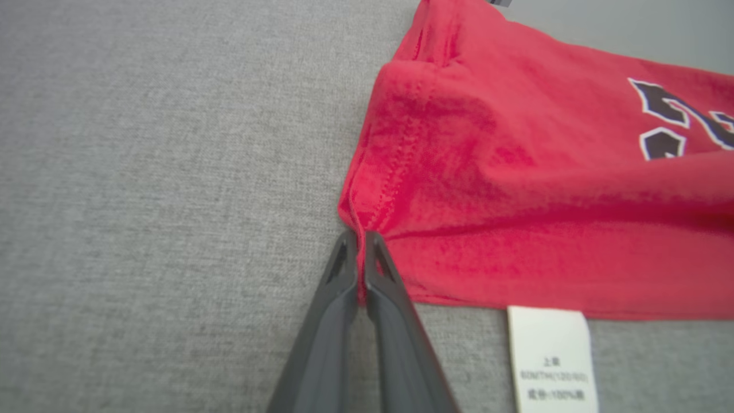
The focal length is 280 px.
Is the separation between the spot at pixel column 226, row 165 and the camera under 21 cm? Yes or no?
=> yes
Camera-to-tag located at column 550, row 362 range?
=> around 8.7 cm
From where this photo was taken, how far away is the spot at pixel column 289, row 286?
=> around 8.9 cm
